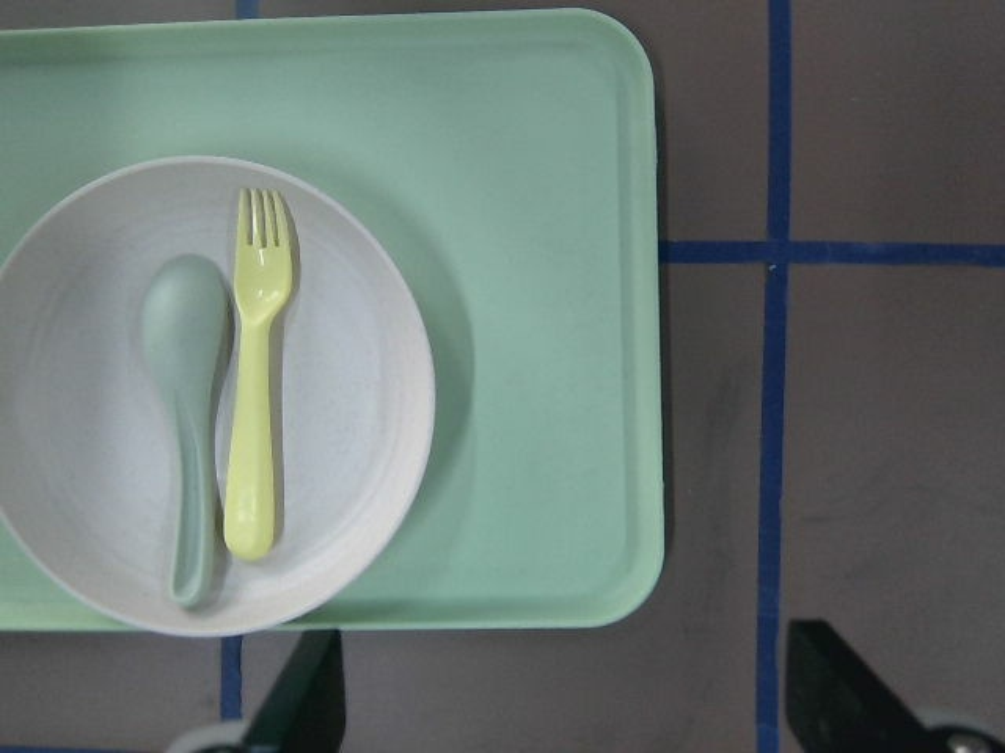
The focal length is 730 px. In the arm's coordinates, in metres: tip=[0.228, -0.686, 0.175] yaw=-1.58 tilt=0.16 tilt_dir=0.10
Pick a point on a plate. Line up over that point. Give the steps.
Plate: pixel (88, 463)
Where the gripper would land: (543, 527)
Error right in the picture ≈ -0.206 m
Error up in the picture ≈ 0.033 m
Picture right, in the arm's axes = (cos(yaw), sin(yaw)) = (cos(-1.58), sin(-1.58)) = (-0.009, -1.000)
Picture up, in the arm's axes = (-sin(yaw), cos(yaw)) = (1.000, -0.009)
Move = error right * picture right + error up * picture up = -0.206 * (-0.009, -1.000) + 0.033 * (1.000, -0.009) = (0.035, 0.206) m
Goal = tip + move = (0.228, -0.686) + (0.035, 0.206) = (0.263, -0.480) m
Length of the move = sqrt(0.035^2 + 0.206^2) = 0.209 m
Lined up before moving (within 0.02 m)? 0.209 >= 0.02, so no
